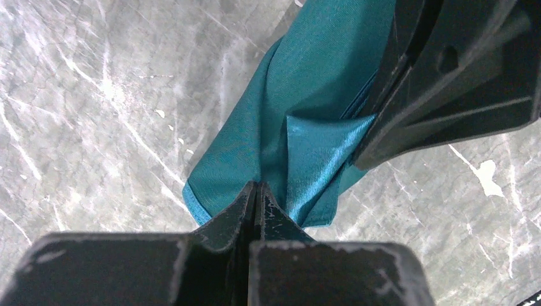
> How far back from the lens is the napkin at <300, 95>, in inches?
I'd estimate 6 inches.
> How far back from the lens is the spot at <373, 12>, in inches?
I'd estimate 6 inches.
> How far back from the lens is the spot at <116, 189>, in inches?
I'd estimate 8 inches.
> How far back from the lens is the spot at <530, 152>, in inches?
I'd estimate 7 inches.
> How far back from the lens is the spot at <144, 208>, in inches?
I'd estimate 8 inches.
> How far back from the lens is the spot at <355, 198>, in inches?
I'd estimate 8 inches.
